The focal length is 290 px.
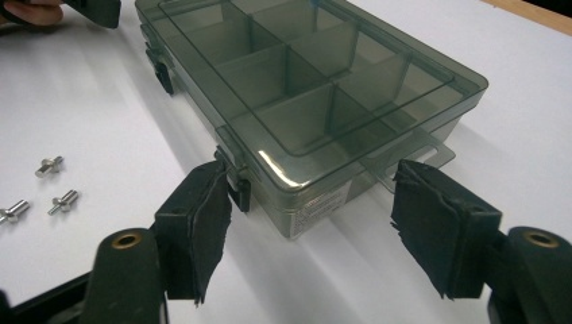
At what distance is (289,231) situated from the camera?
14.2cm

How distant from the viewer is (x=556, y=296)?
4.9 centimetres

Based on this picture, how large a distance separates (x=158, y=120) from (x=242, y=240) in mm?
110

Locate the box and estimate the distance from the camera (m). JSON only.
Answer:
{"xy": [310, 101], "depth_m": 0.154}

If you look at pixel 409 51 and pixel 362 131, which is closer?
pixel 362 131

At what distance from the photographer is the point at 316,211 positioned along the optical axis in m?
0.143

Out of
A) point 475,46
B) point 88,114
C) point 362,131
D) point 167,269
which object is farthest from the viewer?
point 475,46

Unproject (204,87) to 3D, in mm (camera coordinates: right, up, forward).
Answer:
(-42, 39, 152)

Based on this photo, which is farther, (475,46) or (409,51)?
(475,46)

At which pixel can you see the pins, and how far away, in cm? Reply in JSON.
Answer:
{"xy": [49, 168], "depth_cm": 17.0}

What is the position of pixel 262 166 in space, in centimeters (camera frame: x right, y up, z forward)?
(-0.9, -0.2, 12.1)

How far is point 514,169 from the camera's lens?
0.592 feet

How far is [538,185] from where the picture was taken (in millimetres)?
173

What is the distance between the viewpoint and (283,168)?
0.393 ft

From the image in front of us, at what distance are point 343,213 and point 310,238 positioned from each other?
2.3 centimetres

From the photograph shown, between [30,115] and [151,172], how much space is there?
4.36 inches

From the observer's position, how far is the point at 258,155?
0.405ft

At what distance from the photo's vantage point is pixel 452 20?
0.298 meters

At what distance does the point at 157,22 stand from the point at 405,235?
7.87 inches

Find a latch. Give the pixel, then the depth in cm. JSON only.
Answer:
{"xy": [238, 185], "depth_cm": 14.1}
